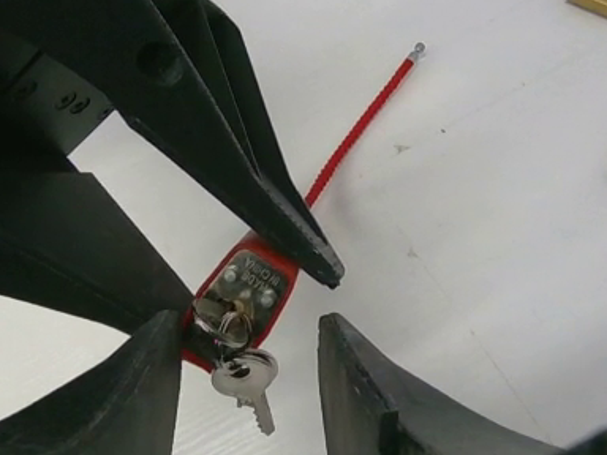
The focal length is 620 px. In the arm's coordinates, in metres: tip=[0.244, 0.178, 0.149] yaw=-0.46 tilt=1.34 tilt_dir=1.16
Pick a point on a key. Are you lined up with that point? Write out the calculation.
Key: at (244, 376)
Where the gripper would land if lowered straight down: (249, 327)
Error right in the image ≈ -0.001 m
Error up in the image ≈ -0.011 m
Image right, in the arm's axes = (cos(yaw), sin(yaw)) = (cos(-0.46), sin(-0.46)) = (0.896, -0.444)
Image up, in the arm's axes = (-sin(yaw), cos(yaw)) = (0.444, 0.896)
Move = error right · image right + error up · image up = -0.001 · (0.896, -0.444) + (-0.011) · (0.444, 0.896) = (-0.006, -0.009) m
New position = tip + move = (0.244, 0.178) + (-0.006, -0.009) = (0.238, 0.169) m
Length of the move = √((-0.006)² + (-0.009)²) = 0.011 m
Lined up (within 0.02 m)? 0.011 < 0.02, so yes
